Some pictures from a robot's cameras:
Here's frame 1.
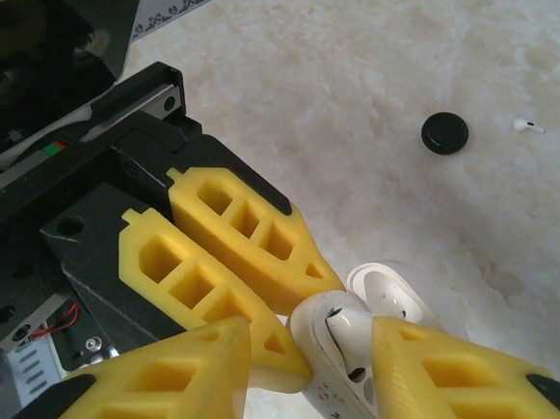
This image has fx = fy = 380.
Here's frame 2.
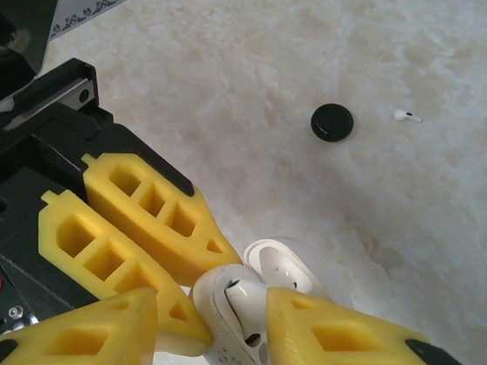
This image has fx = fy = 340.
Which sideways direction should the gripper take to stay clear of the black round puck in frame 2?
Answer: left
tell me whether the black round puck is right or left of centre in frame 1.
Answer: right
